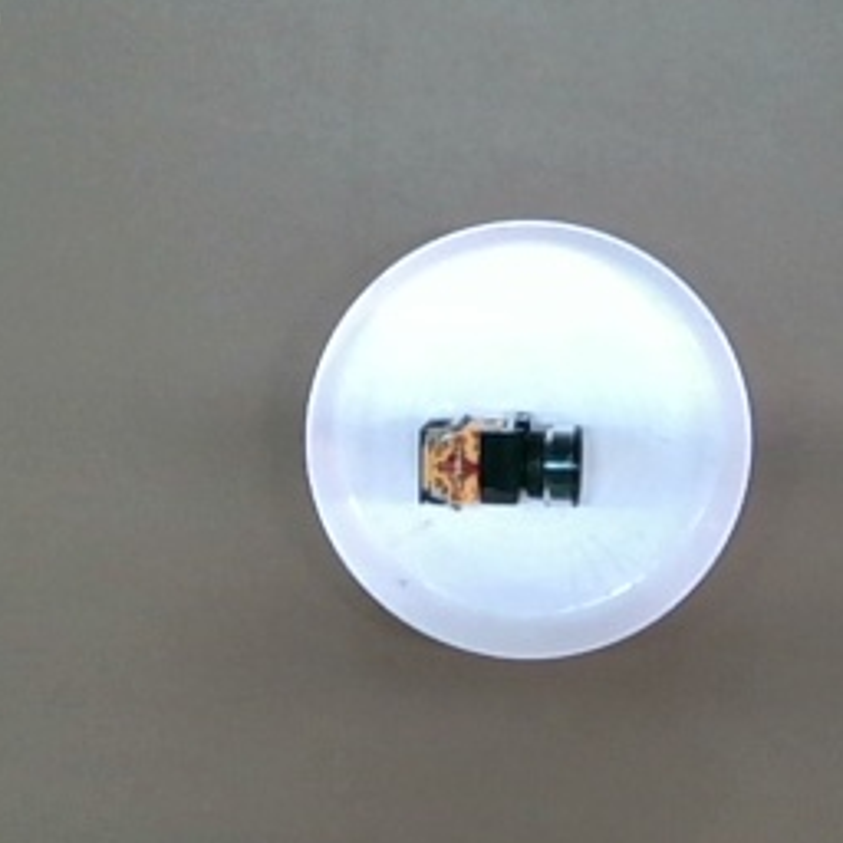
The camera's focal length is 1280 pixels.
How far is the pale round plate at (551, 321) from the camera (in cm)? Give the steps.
Actual size ~ 18.4 cm
Edge pixels: (307, 439), (749, 439)
Size in the image = 749 - 307 = 442 px
Distance = focal length * actual size / size in the image = 1280 * 18.4 / 442 = 53.3 cm
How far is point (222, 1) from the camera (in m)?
0.515
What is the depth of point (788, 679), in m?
0.563
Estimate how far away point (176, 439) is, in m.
0.551
